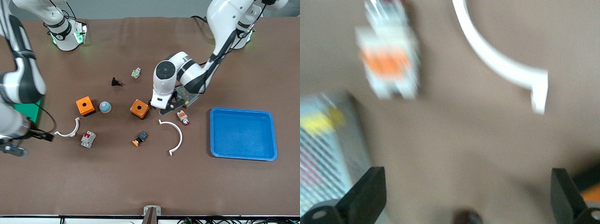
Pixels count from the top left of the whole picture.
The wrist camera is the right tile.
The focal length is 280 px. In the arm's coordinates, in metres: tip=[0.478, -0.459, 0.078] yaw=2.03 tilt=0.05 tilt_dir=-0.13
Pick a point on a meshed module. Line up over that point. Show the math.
Meshed module: at (302, 154)
Where the gripper would land: (476, 137)
Error right in the image ≈ -0.134 m
Error up in the image ≈ -0.002 m
Image right, in the arm's axes = (cos(yaw), sin(yaw)) = (cos(2.03), sin(2.03)) = (-0.443, 0.896)
Image up, in the arm's axes = (-sin(yaw), cos(yaw)) = (-0.896, -0.443)
Move = error right × image right + error up × image up = -0.134 × (-0.443, 0.896) + (-0.002) × (-0.896, -0.443) = (0.061, -0.119) m
Target = tip + move = (0.478, -0.459) + (0.061, -0.119) = (0.539, -0.578) m
Length of the move = √(0.061² + (-0.119)²) = 0.134 m
Lined up to begin with (within 0.02 m)? 0.134 ≥ 0.02, so no
